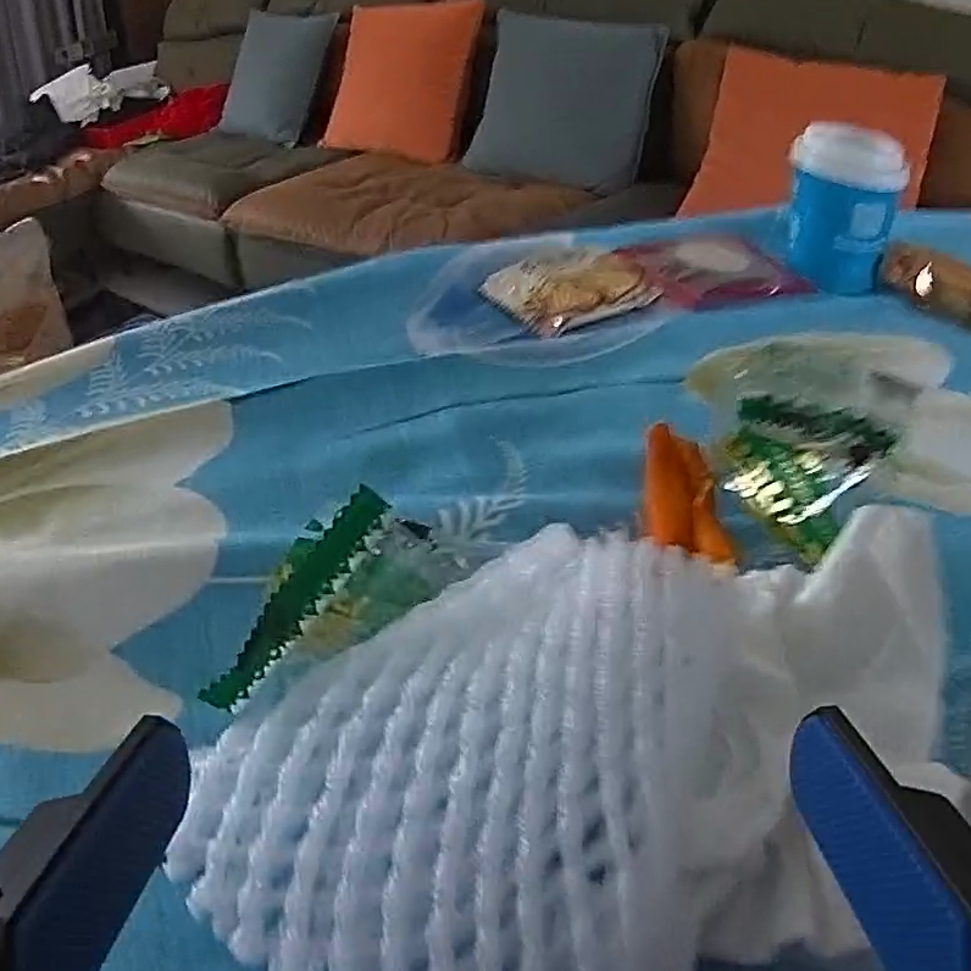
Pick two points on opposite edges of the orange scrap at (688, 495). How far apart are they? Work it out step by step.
True size ≈ 2.2 cm
Opposite edges: (640, 509), (716, 488)
Apparent size = √((716 - 640)² + (509 - 488)²) = 79 px
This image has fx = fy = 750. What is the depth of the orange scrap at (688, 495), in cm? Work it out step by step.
Depth = focal length × true size / apparent size = 750 × 2.2 / 79 = 20.9 cm
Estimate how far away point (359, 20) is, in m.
1.639
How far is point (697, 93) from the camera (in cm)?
129.3
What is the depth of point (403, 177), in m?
1.514
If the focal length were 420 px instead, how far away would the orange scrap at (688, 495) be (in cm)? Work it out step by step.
Depth = focal length × true size / apparent size = 420 × 2.2 / 79 = 11.7 cm
